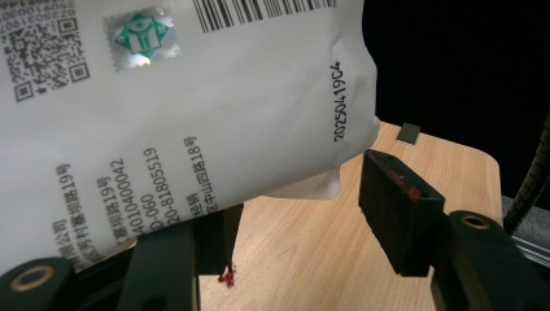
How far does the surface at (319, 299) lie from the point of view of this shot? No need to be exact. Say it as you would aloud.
seventeen centimetres
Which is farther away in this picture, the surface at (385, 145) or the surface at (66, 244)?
the surface at (385, 145)
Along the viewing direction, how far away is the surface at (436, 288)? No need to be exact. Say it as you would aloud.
seven centimetres
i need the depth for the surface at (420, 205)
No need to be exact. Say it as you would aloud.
seven centimetres
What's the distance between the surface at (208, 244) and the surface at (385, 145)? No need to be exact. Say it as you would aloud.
twenty-nine centimetres
